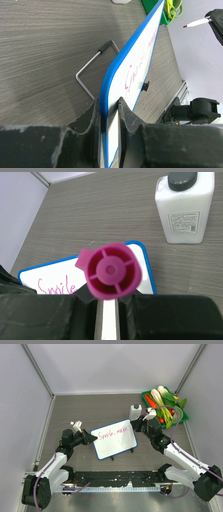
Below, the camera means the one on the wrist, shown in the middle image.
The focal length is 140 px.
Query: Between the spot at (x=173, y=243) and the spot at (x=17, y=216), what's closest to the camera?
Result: The spot at (x=173, y=243).
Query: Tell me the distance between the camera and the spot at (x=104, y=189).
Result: 51.4 centimetres.
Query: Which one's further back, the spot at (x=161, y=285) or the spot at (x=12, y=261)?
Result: The spot at (x=12, y=261).
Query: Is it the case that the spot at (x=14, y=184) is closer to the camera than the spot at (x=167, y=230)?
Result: No.
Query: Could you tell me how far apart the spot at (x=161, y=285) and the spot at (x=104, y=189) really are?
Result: 40.2 centimetres.
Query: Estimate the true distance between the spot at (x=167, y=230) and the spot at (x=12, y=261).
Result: 72.8 centimetres.
